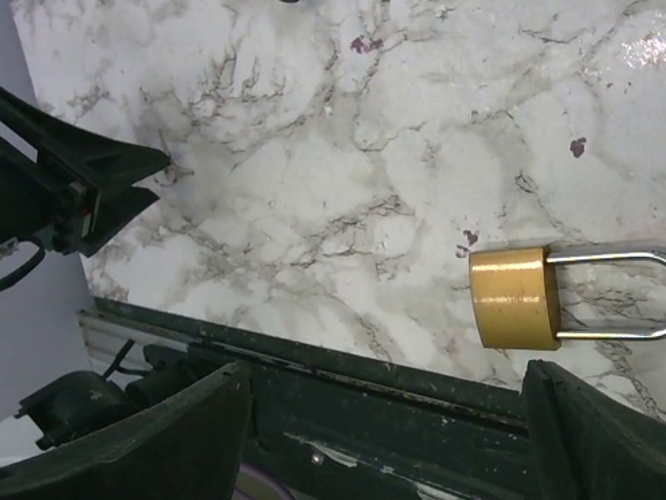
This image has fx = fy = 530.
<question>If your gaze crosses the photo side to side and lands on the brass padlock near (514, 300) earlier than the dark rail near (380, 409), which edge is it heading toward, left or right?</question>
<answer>left</answer>
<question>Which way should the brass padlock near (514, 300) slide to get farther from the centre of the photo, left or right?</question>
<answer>right</answer>
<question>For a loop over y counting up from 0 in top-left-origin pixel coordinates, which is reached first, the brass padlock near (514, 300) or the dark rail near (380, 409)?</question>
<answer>the brass padlock</answer>
